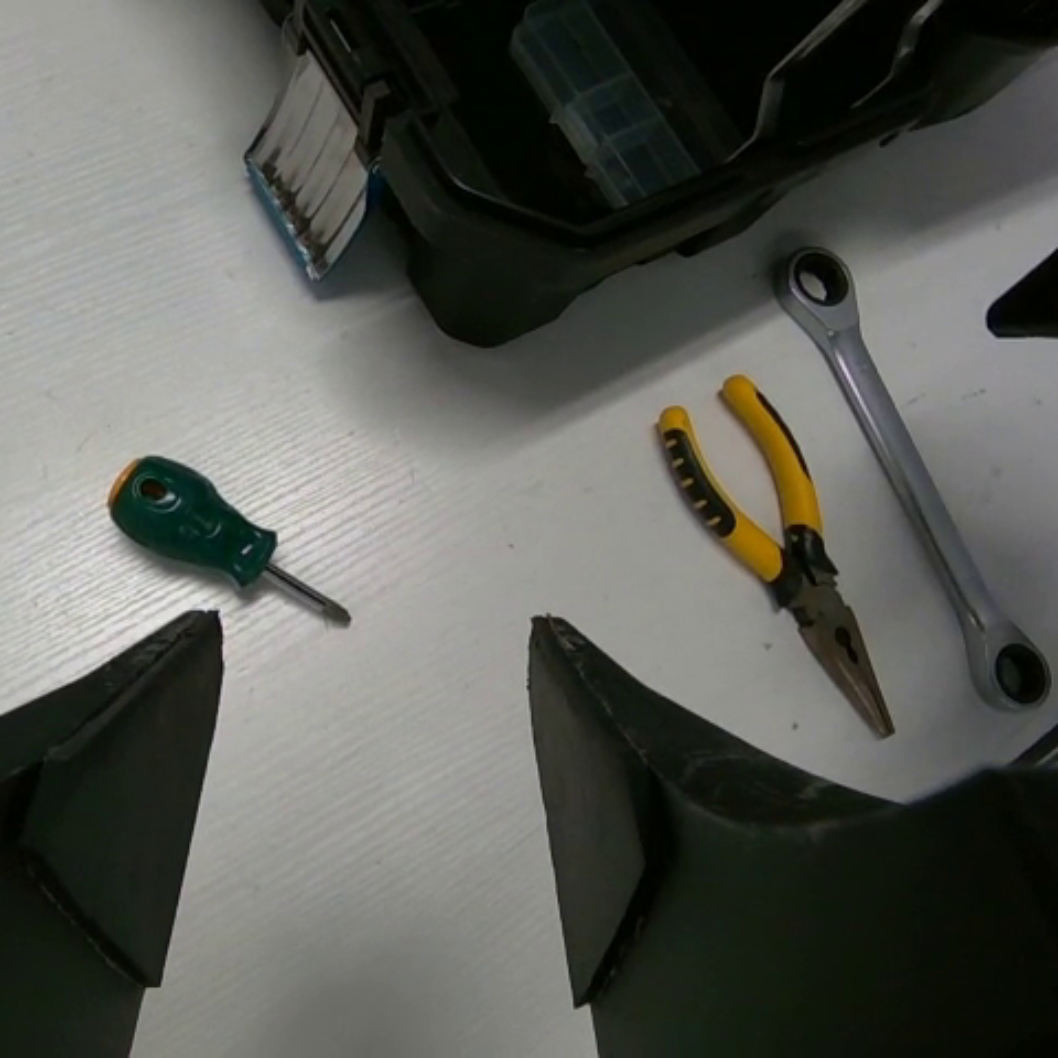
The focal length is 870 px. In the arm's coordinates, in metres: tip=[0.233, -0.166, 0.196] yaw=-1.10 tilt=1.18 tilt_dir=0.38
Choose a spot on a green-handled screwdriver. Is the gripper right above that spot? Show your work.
Green-handled screwdriver: pixel (166, 505)
Where the gripper would land: (284, 720)
Error right in the image ≈ -0.047 m
Error up in the image ≈ 0.070 m
Image right, in the arm's axes = (cos(yaw), sin(yaw)) = (cos(-1.10), sin(-1.10)) = (0.454, -0.891)
Image up, in the arm's axes = (-sin(yaw), cos(yaw)) = (0.891, 0.454)
Move = error right × image right + error up × image up = -0.047 × (0.454, -0.891) + 0.070 × (0.891, 0.454) = (0.041, 0.074) m
Goal = tip + move = (0.233, -0.166) + (0.041, 0.074) = (0.274, -0.092) m
Distance to move = √(0.041² + 0.074²) = 0.085 m
Lined up (within 0.02 m)? 0.085 ≥ 0.02, so no
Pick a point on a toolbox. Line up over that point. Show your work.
Toolbox: pixel (547, 144)
Where the gripper would land: (284, 720)
Error right in the image ≈ 0.107 m
Error up in the image ≈ 0.262 m
Image right, in the arm's axes = (cos(yaw), sin(yaw)) = (cos(-1.10), sin(-1.10)) = (0.454, -0.891)
Image up, in the arm's axes = (-sin(yaw), cos(yaw)) = (0.891, 0.454)
Move = error right × image right + error up × image up = 0.107 × (0.454, -0.891) + 0.262 × (0.891, 0.454) = (0.282, 0.024) m
Goal = tip + move = (0.233, -0.166) + (0.282, 0.024) = (0.515, -0.142) m
Distance to move = √(0.282² + 0.024²) = 0.283 m
Lined up to begin with (within 0.02 m)? 0.283 ≥ 0.02, so no
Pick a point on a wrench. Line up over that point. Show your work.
Wrench: pixel (1008, 671)
Where the gripper would land: (284, 720)
Error right in the image ≈ 0.322 m
Error up in the image ≈ 0.027 m
Image right, in the arm's axes = (cos(yaw), sin(yaw)) = (cos(-1.10), sin(-1.10)) = (0.454, -0.891)
Image up, in the arm's axes = (-sin(yaw), cos(yaw)) = (0.891, 0.454)
Move = error right × image right + error up × image up = 0.322 × (0.454, -0.891) + 0.027 × (0.891, 0.454) = (0.170, -0.275) m
Goal = tip + move = (0.233, -0.166) + (0.170, -0.275) = (0.403, -0.441) m
Distance to move = √(0.170² + (-0.275)²) = 0.323 m
Lined up to begin with (within 0.02 m)? 0.323 ≥ 0.02, so no
